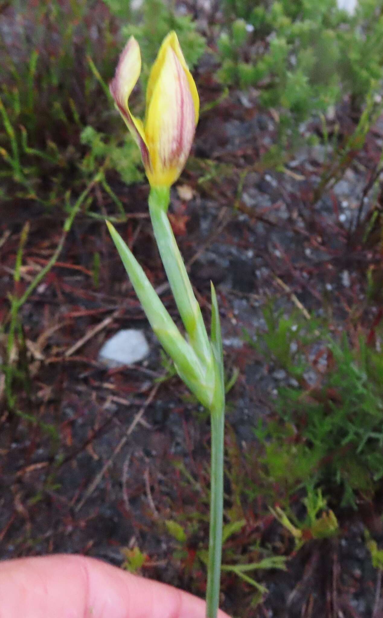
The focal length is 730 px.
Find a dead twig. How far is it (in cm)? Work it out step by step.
Position in the image: (116, 449)
Edges: (76, 511), (159, 382)
Size in pixels = √((159 - 76)² + (511 - 382)²) = 153 px
True size ≈ 6.6 cm
Distance from the camera = focal length × true size / size in pixels = 730 × 6.6 / 153 = 31.5 cm
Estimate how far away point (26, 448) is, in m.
0.310
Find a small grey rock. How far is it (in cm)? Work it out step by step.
Position in the image: (124, 348)
Edges: (99, 358), (146, 340)
Size in pixels = √((146 - 99)² + (358 - 340)²) = 50 px
True size ≈ 2.3 cm
Distance from the camera = focal length × true size / size in pixels = 730 × 2.3 / 50 = 33.6 cm
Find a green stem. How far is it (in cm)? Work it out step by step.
Position in the image: (178, 277)
Edges: (152, 189), (208, 371)
Size in pixels = √((208 - 152)² + (371 - 189)²) = 190 px
True size ≈ 4.9 cm
Distance from the camera = focal length × true size / size in pixels = 730 × 4.9 / 190 = 18.8 cm
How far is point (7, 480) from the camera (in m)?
0.303
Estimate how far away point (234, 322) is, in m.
0.346
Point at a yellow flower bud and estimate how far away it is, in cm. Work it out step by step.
Position in the image: (161, 109)
Edges: (132, 37), (169, 185)
Size in pixels = √((169 - 132)² + (185 - 37)²) = 153 px
True size ≈ 3.8 cm
Distance from the camera = focal length × true size / size in pixels = 730 × 3.8 / 153 = 18.1 cm
